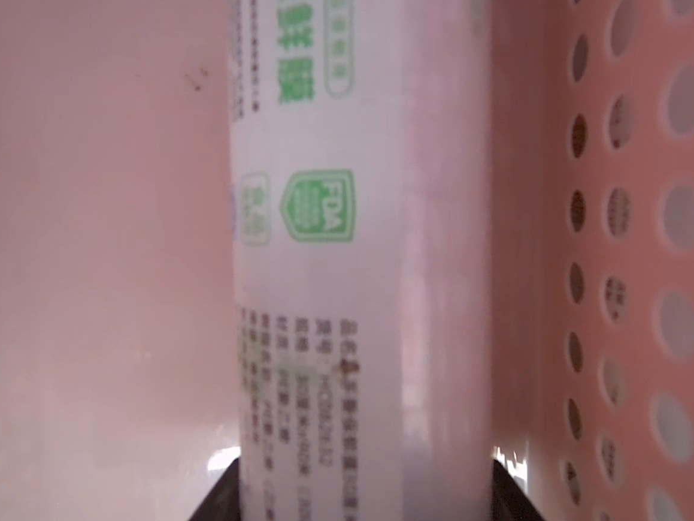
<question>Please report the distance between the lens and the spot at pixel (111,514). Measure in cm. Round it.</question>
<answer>approximately 13 cm</answer>
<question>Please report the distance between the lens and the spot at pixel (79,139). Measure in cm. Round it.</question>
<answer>approximately 12 cm</answer>
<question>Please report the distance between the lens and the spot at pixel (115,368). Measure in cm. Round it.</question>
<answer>approximately 13 cm</answer>
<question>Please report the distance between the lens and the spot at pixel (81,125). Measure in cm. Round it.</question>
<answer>approximately 12 cm</answer>
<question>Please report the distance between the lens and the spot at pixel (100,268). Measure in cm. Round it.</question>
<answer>approximately 12 cm</answer>
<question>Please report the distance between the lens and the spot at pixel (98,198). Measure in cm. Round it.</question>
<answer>approximately 12 cm</answer>
